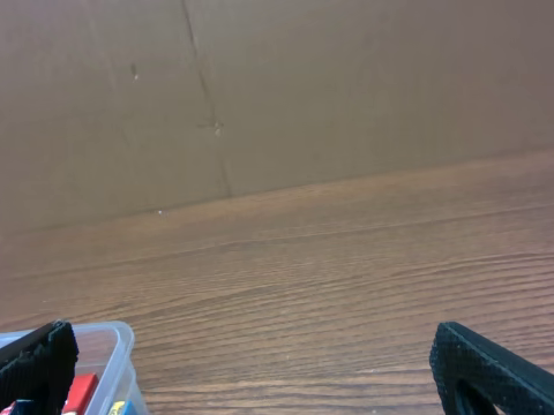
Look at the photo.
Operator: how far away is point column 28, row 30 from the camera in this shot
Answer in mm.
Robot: 525 mm
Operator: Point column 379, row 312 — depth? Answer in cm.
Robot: 35.4 cm
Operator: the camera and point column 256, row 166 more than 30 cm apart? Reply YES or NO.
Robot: YES
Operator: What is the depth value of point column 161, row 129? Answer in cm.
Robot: 59.3 cm
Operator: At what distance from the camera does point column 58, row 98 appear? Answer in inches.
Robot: 22.4 in
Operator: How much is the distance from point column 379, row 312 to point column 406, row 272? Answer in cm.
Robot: 6.8 cm
